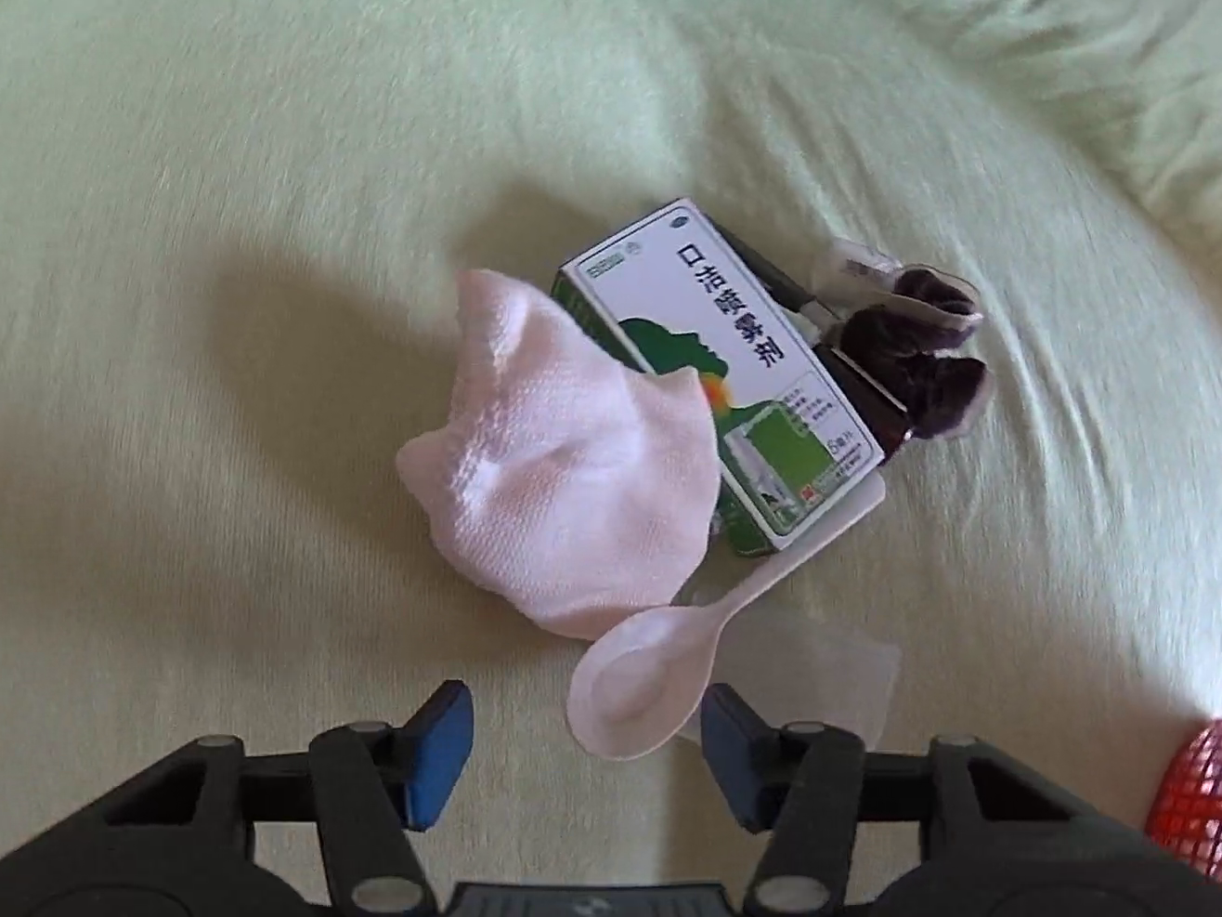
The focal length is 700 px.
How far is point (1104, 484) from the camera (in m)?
0.274
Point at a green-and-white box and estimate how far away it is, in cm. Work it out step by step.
Position in the image: (663, 293)
Edges: (617, 234), (821, 514)
Size in the image = √((821 - 617)² + (514 - 234)²) = 346 px
Real size ≈ 11.0 cm
Distance from the camera = focal length · real size / size in the image = 700 · 11.0 / 346 = 22.3 cm
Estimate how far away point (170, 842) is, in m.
0.061
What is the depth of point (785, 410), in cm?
21.4
